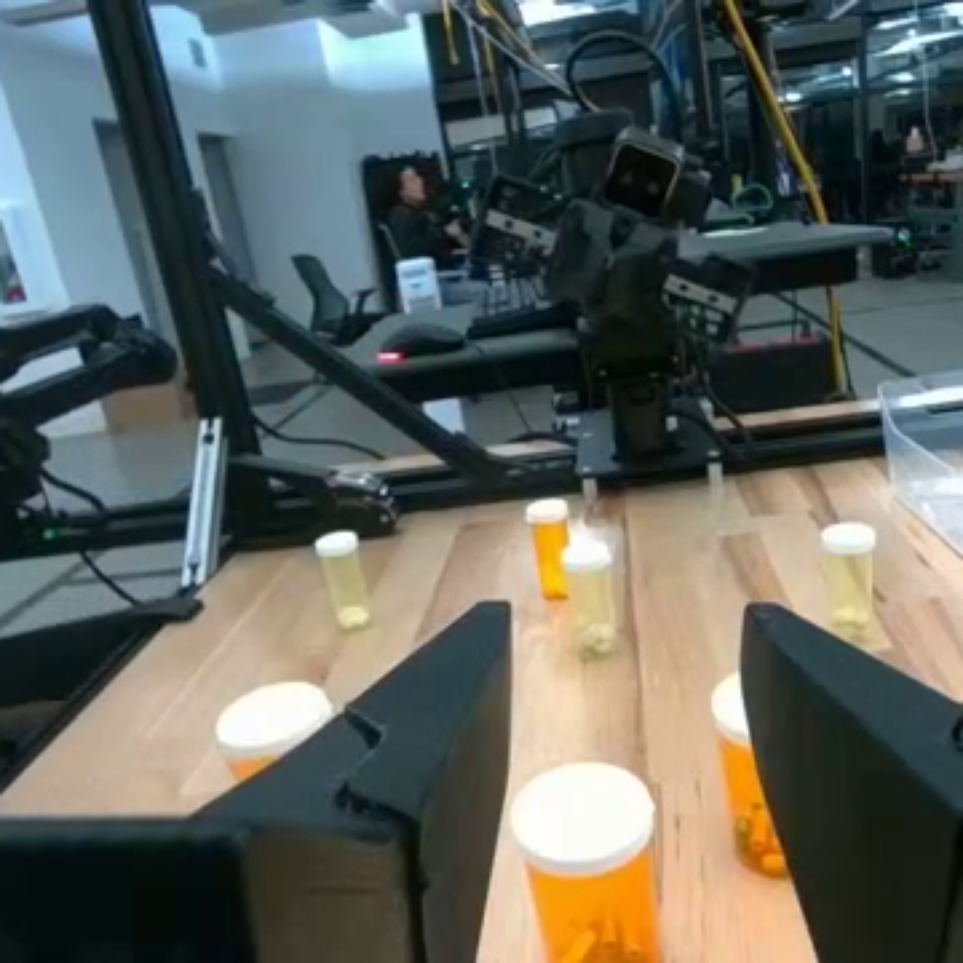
- how much further forward from the fingertips to the round white cap at column 857, row 544
[inches]
- About 12.2 inches.
- How far should you strafe to line up with the round white cap at column 857, row 544 in inches?
- 5.6 inches to the right to line up with the round white cap at column 857, row 544.
